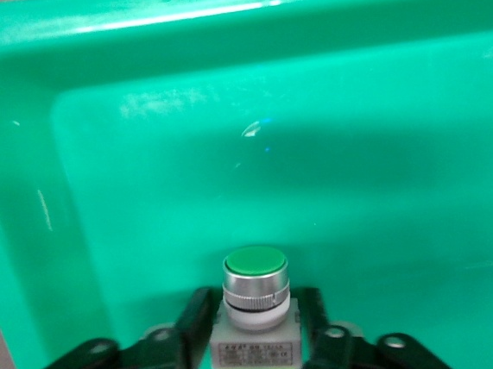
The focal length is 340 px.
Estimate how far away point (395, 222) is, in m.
0.15
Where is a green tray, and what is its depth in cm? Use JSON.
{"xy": [359, 128], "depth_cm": 13.7}
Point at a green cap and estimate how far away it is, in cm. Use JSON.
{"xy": [254, 260], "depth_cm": 13.9}
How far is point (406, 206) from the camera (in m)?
0.15
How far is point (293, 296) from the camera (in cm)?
15.7
